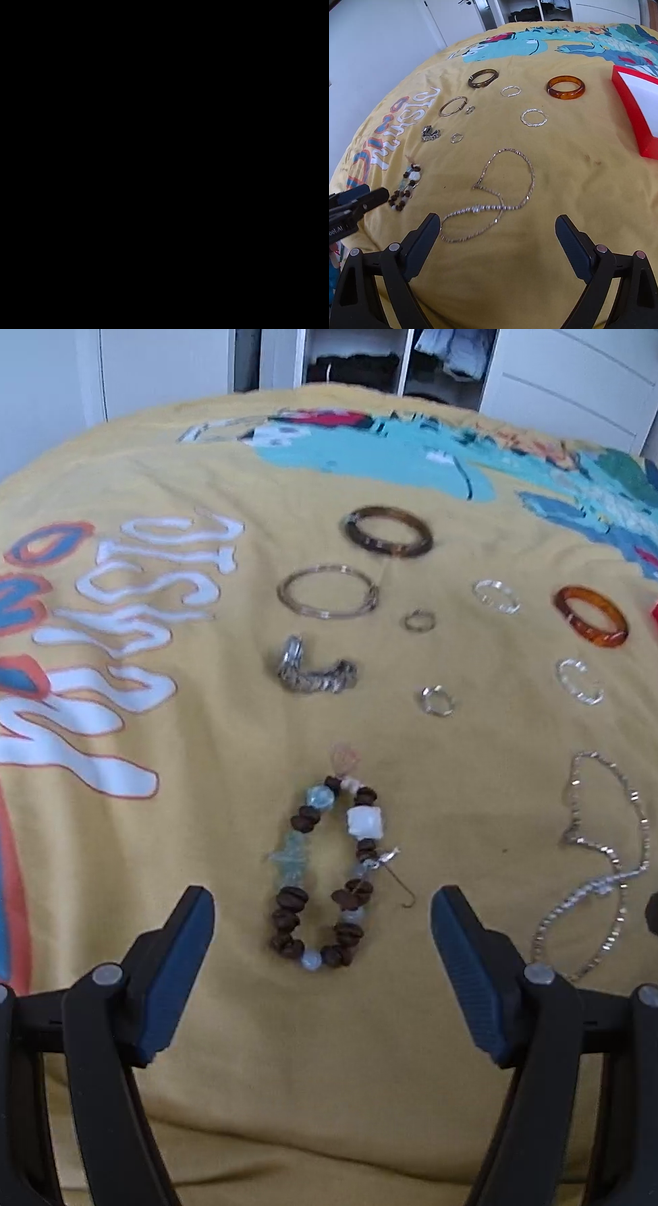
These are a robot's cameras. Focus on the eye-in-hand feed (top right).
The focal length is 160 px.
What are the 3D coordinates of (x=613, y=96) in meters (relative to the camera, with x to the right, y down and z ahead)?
(0.212, -0.125, 0.196)

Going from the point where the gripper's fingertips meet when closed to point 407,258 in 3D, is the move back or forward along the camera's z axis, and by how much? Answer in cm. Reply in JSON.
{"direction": "back", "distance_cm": 6.8}

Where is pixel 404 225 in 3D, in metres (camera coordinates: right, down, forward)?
(-0.120, 0.081, 0.174)

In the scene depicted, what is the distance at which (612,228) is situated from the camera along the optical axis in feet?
0.358

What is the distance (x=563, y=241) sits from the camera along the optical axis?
0.087 m

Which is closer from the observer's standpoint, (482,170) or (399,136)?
(482,170)

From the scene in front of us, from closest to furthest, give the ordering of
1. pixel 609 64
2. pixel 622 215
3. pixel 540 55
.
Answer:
pixel 622 215 < pixel 609 64 < pixel 540 55

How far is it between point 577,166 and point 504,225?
10.2 cm

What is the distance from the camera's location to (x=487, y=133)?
0.749 ft

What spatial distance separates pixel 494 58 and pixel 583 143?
0.402 meters

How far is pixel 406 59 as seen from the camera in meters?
1.390

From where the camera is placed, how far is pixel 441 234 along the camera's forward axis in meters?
0.156

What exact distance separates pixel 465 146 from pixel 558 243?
0.174m

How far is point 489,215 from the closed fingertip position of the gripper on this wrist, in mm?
32

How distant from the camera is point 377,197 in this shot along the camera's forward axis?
5.28 inches

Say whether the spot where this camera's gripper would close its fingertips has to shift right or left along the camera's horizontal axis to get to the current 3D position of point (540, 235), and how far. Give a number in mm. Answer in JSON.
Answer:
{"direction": "right", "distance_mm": 40}

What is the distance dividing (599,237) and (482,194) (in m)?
0.135

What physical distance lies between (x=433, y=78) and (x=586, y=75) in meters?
0.469

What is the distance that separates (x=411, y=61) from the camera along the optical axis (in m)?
1.470

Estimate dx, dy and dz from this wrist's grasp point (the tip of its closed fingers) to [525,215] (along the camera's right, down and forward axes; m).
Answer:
(0.028, 0.007, 0.020)

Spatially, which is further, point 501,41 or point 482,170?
point 501,41

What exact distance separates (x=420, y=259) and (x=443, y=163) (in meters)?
0.161

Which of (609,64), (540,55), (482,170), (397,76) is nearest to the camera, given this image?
(482,170)

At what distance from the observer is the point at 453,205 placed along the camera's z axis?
0.572 ft

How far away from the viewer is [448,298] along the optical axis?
0.112 meters

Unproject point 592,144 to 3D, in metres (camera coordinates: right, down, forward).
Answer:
(0.124, -0.027, 0.166)

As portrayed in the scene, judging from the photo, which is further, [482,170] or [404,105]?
[404,105]
